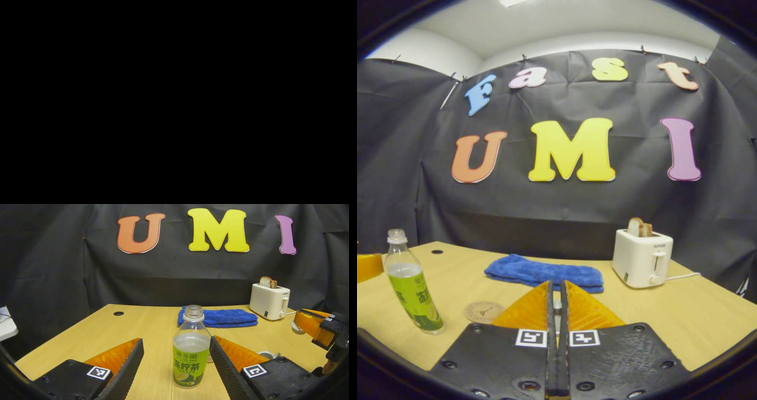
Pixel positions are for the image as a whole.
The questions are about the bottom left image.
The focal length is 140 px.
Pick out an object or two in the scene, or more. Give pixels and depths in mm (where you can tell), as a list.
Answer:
- wooden table [141, 324]: 489 mm
- water bottle [191, 353]
- white toaster [269, 300]: 470 mm
- folded blue towel [224, 318]: 462 mm

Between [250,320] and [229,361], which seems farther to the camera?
[250,320]

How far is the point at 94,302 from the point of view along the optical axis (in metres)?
0.711

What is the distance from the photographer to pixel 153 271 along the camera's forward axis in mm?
644

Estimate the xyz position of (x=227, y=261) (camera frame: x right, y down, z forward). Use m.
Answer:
(0.275, -0.226, 0.609)

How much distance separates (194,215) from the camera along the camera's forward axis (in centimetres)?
53.8

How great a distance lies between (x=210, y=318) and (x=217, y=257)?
0.352m

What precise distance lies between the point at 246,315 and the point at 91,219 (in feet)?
3.457

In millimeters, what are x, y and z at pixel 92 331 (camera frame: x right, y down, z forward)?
(-286, 129, 399)

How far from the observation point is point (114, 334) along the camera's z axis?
400mm

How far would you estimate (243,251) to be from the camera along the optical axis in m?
0.583

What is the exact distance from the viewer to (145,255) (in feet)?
2.046

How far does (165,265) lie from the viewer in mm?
634

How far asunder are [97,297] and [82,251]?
33.6 cm

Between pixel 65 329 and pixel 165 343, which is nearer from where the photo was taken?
pixel 165 343

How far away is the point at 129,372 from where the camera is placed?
9.1 centimetres

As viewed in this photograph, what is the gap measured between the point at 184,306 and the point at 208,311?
15.8 centimetres
